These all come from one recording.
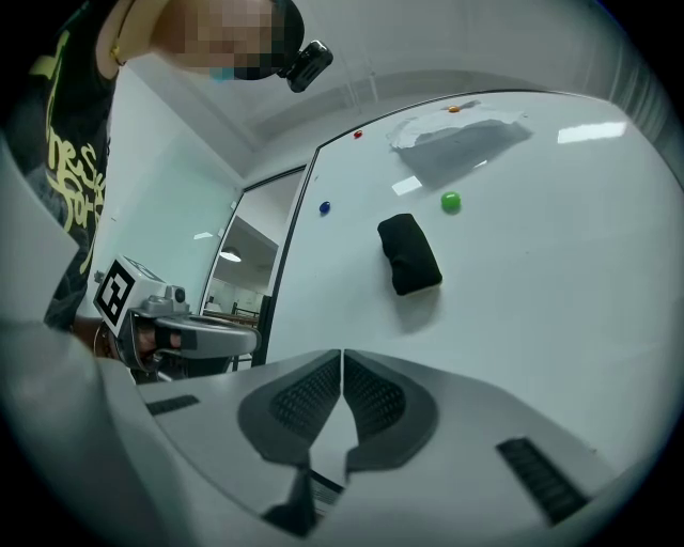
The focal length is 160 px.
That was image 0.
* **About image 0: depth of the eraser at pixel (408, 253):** 18.0 cm
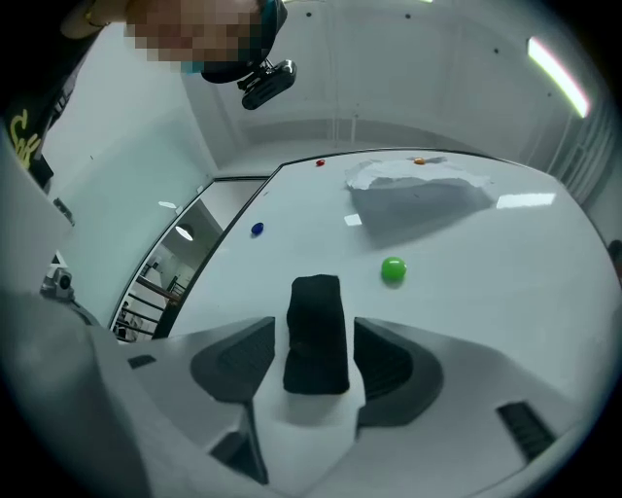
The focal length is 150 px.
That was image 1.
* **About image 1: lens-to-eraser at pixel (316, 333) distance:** 11.9 cm
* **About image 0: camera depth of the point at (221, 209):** 137.3 cm
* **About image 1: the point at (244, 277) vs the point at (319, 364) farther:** The point at (244, 277)
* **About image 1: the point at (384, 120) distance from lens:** 80.9 cm
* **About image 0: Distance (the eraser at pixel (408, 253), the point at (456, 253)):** 7.4 cm
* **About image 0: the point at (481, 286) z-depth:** 15.8 cm
